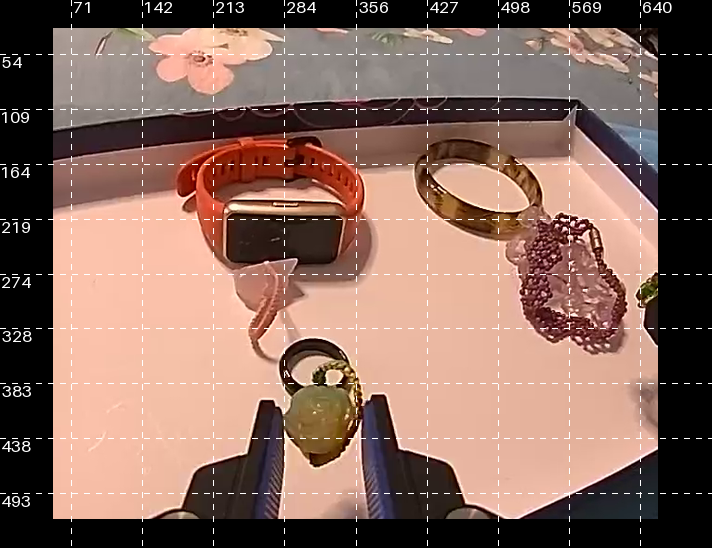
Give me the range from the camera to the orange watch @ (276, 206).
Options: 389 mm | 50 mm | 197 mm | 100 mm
197 mm
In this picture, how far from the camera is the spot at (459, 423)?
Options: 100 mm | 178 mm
178 mm
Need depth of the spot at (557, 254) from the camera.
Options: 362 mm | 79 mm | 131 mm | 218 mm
218 mm
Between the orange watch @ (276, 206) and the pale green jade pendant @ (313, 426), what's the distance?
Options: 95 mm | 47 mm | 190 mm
95 mm
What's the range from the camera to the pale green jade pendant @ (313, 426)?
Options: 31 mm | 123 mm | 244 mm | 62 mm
123 mm
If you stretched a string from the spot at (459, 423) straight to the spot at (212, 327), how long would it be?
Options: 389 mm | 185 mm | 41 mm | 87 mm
87 mm
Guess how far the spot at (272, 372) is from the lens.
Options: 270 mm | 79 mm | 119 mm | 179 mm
179 mm
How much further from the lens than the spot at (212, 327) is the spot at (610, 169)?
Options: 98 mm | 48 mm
98 mm
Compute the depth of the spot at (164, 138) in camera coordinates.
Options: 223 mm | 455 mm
223 mm
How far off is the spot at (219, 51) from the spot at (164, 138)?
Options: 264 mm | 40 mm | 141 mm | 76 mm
264 mm
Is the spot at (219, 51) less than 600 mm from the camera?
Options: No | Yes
Yes
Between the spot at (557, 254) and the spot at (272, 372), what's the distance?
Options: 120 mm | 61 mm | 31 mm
120 mm
